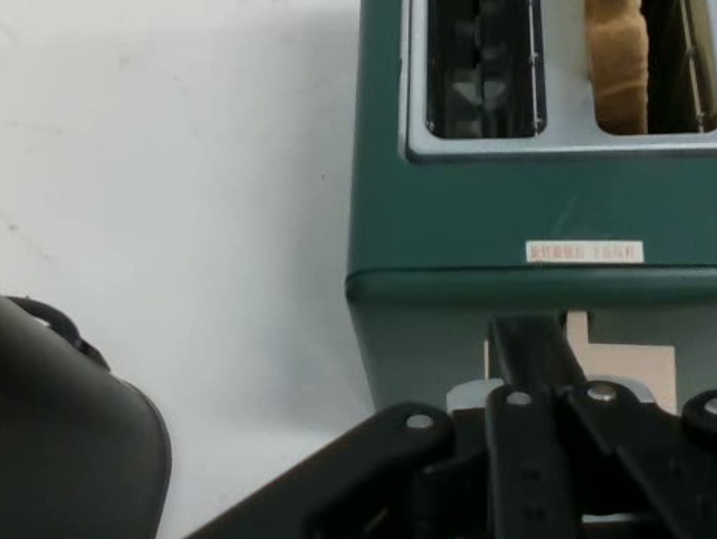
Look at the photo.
Prompt: Which one is more in the foreground, the spot at (333,258) or the spot at (624,240)?
Response: the spot at (624,240)

Prompt: Checking: how far is the spot at (237,267) from my camera right now?
Response: 43.8 cm

Prompt: Who's closer to the camera, the spot at (292,88) or the spot at (247,492)?
Response: the spot at (247,492)

Prompt: Can you tell me whether the spot at (484,214) or the spot at (25,195) is closer to the camera?
Response: the spot at (484,214)

Prompt: dist the spot at (333,258) to the spot at (484,214)?
Response: 19.8 cm

